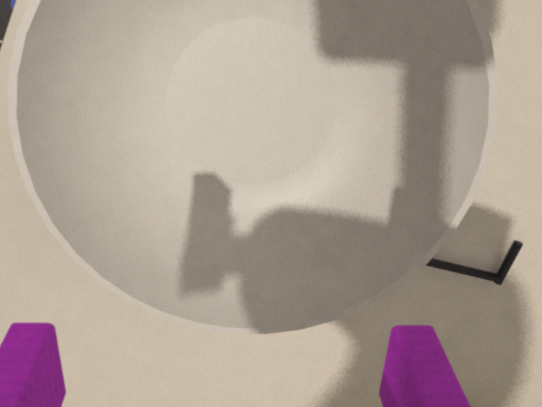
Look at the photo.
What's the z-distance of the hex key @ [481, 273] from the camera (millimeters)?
281 mm
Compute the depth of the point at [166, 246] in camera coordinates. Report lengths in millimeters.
246 mm
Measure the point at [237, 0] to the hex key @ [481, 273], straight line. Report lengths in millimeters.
173 mm
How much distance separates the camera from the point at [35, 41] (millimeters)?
188 mm
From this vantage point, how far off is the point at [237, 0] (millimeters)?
221 mm
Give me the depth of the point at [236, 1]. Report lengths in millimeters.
221 mm
